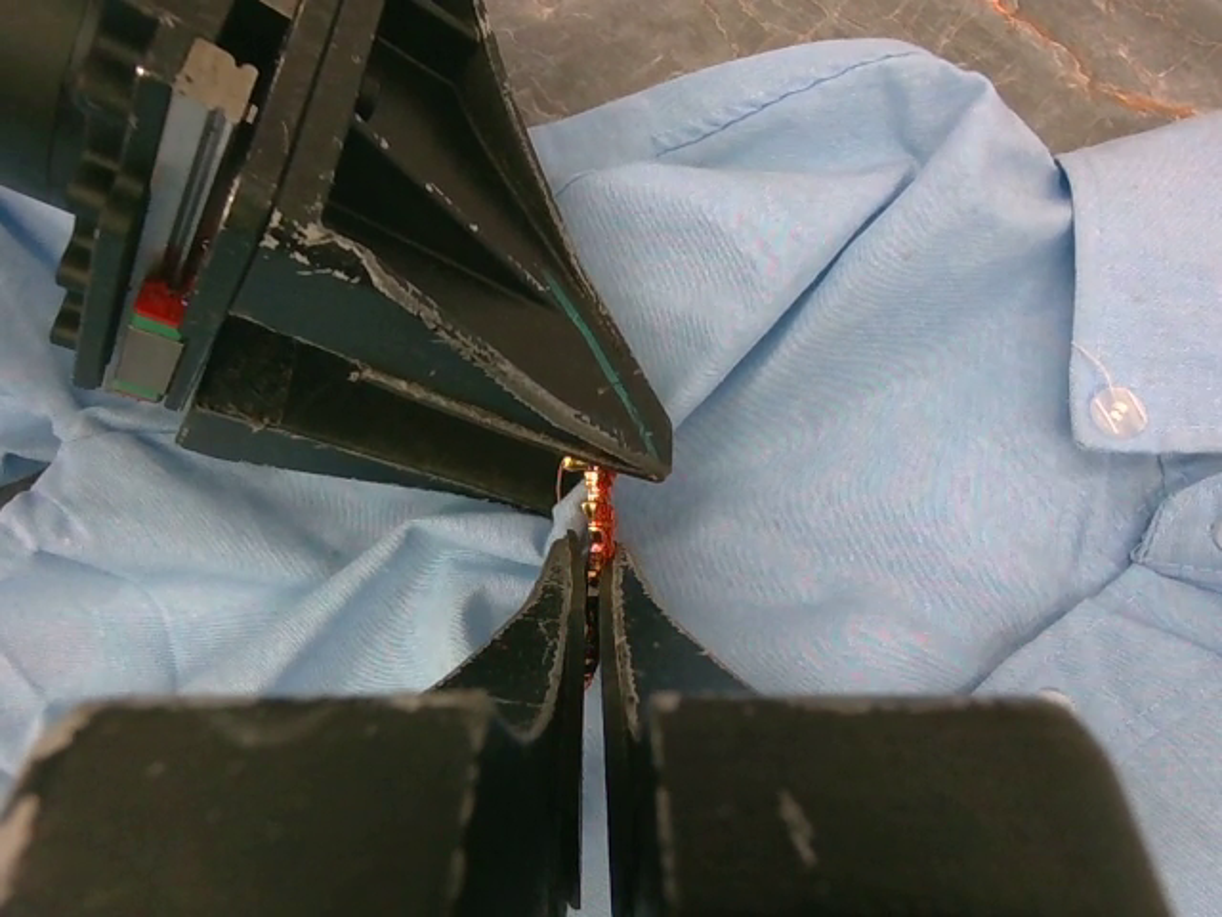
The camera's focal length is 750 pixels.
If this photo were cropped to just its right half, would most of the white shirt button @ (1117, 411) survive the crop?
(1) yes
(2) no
1
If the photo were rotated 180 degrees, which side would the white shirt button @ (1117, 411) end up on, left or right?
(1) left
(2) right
1
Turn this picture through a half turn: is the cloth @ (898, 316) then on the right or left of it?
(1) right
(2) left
2
